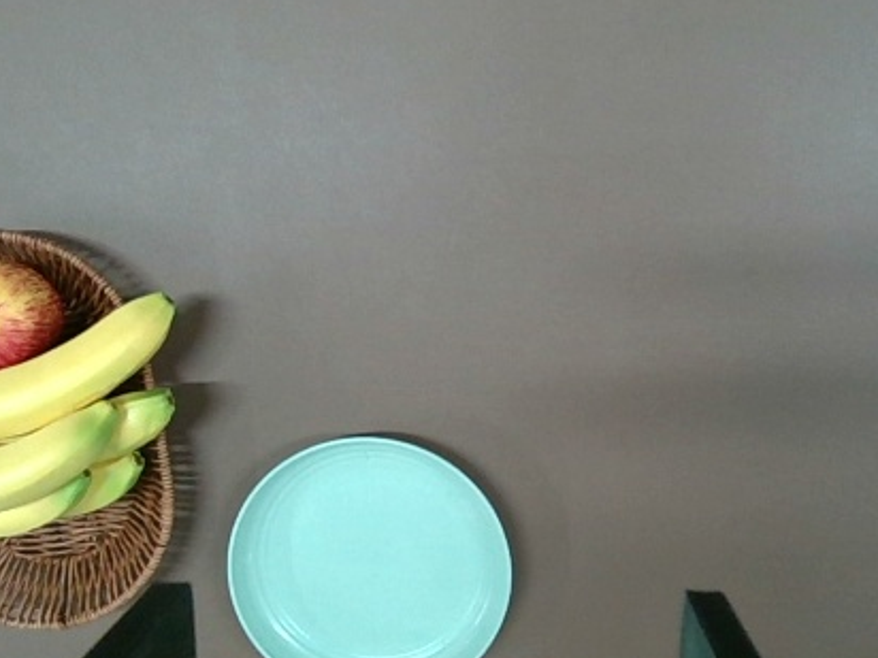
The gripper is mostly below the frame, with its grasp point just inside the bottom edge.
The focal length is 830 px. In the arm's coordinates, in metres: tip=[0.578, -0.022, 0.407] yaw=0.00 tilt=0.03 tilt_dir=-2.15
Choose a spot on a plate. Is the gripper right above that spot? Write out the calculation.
Plate: pixel (369, 550)
Where the gripper would land: (487, 348)
Offset right in the picture ≈ -0.087 m
Offset up in the picture ≈ -0.146 m
Picture right, in the arm's axes = (cos(yaw), sin(yaw)) = (cos(0.00), sin(0.00)) = (1.000, 0.000)
Picture up, in the arm's axes = (-sin(yaw), cos(yaw)) = (0.000, 1.000)
Move = offset right × picture right + offset up × picture up = -0.087 × (1.000, 0.000) + (-0.146) × (0.000, 1.000) = (-0.087, -0.146) m
Goal = tip + move = (0.578, -0.022) + (-0.087, -0.146) = (0.491, -0.168) m
Length of the move = √((-0.087)² + (-0.146)²) = 0.170 m
Lined up (within 0.02 m)? 0.170 ≥ 0.02, so no
